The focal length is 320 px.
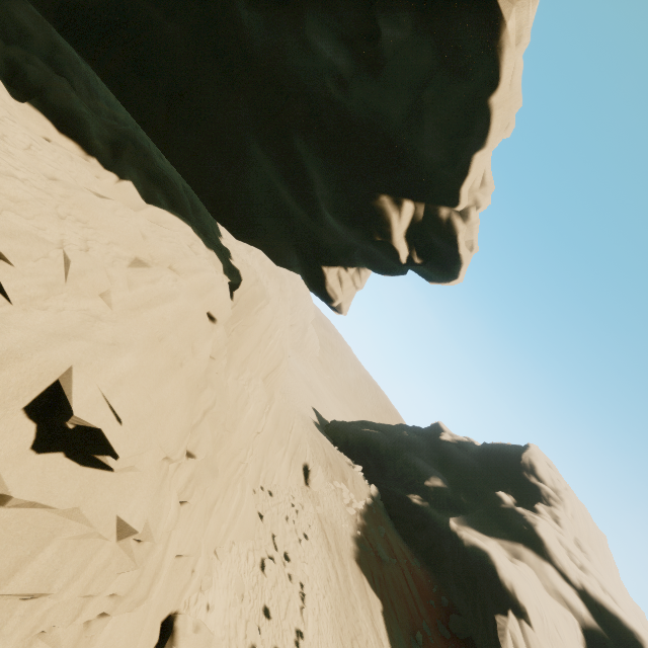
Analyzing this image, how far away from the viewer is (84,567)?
4508 millimetres

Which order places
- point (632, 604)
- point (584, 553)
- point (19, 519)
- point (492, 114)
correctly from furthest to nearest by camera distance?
point (632, 604), point (584, 553), point (492, 114), point (19, 519)

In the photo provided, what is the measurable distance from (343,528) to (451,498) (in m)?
15.7

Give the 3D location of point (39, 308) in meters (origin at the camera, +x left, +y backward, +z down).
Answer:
(3.59, -4.09, -0.20)

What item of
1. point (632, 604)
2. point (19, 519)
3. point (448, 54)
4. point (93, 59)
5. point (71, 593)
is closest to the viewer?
point (19, 519)

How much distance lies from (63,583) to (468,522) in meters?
32.4

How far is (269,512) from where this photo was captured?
1705 centimetres

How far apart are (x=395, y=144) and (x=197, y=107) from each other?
5.67 meters

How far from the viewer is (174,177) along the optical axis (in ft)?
41.9

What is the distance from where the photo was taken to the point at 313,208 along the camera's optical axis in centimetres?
1030

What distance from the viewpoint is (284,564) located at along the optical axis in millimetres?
15141

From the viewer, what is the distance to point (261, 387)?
17.8m

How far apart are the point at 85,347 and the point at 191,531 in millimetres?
6364

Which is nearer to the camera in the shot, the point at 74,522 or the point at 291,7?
the point at 74,522

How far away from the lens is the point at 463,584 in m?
23.2

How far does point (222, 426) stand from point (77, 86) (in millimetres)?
11276

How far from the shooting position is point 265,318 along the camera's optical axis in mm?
18656

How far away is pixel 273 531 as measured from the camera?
16.2 meters

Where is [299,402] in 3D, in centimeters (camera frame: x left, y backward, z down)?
(323, -4212, 1020)

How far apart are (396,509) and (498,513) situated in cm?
984

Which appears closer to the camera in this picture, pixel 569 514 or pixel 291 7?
pixel 291 7

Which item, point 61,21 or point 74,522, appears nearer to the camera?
point 74,522

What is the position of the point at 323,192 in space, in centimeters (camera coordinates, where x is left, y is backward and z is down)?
(2, -980, -396)
